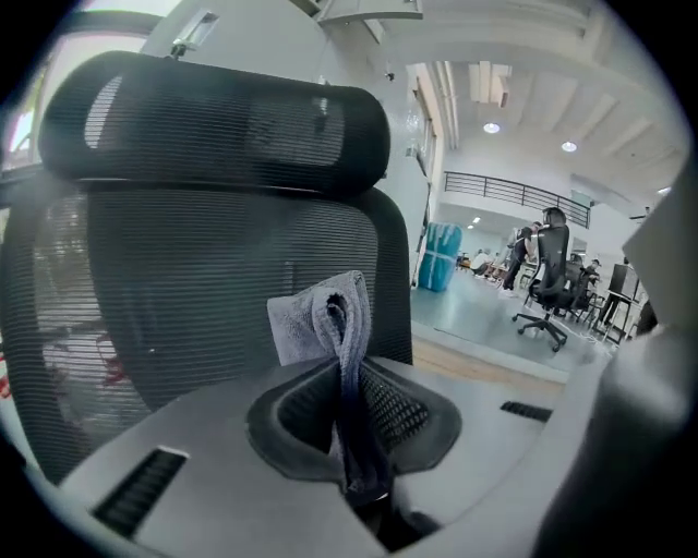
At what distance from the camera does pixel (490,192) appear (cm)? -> Pixel (490,192) sits about 432.2 cm away.
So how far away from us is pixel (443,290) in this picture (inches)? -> Maybe 86.5 in.
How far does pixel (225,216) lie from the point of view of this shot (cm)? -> It's about 13.5 cm away.
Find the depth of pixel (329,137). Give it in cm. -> Maybe 15.0 cm.
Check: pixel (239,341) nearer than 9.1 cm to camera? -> no
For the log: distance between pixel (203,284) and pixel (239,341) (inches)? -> About 2.5 in, straight-line.
